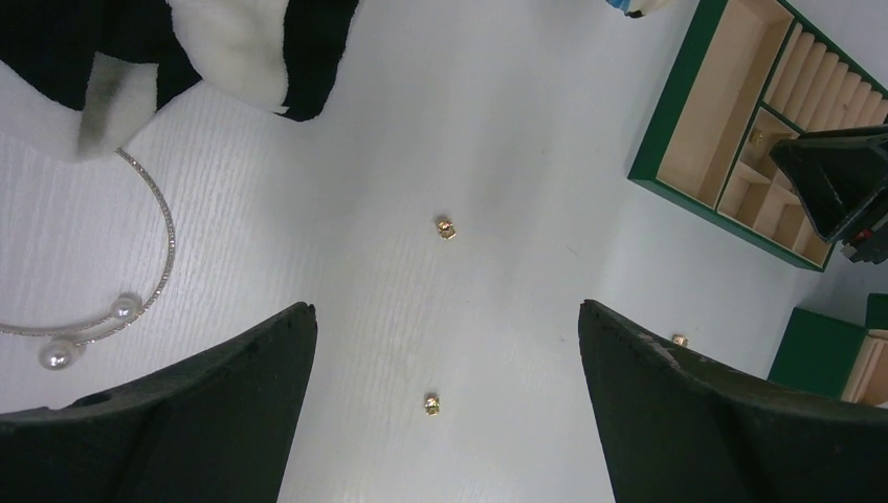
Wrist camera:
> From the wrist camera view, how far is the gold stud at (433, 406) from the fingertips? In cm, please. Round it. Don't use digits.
Eighteen centimetres.
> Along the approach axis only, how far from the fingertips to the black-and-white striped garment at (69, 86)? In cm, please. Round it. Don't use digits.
Eight centimetres.
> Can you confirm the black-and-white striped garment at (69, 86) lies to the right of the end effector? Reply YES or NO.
NO.
